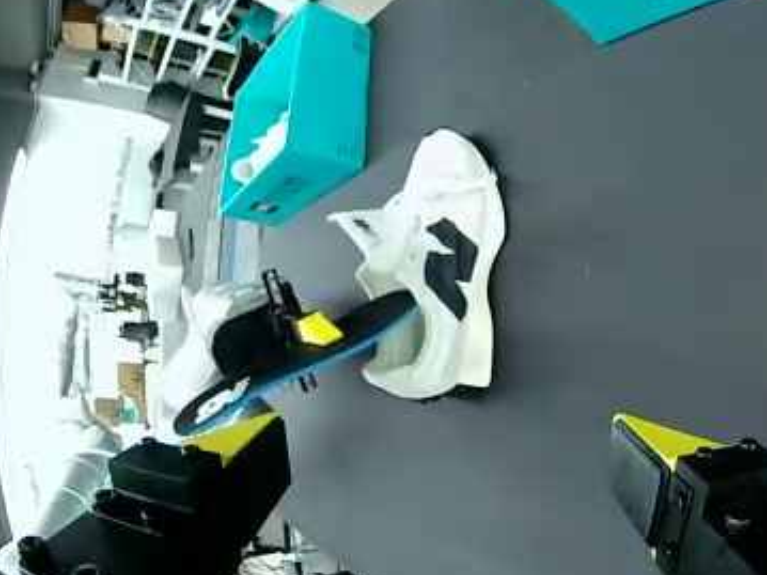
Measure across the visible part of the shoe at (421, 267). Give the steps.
Real size ≈ 14.5 cm
Edges: (359, 281), (498, 251)
Size in pixels = √((498 - 359)² + (281 - 251)²) = 142 px
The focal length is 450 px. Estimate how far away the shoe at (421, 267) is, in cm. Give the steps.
Distance = focal length × real size / size in pixels = 450 × 14.5 / 142 = 46.0 cm
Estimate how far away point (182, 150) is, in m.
3.029
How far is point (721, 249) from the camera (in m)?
0.300
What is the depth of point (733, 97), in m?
0.296
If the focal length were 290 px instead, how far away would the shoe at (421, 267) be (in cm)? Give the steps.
Distance = focal length × real size / size in pixels = 290 × 14.5 / 142 = 29.6 cm
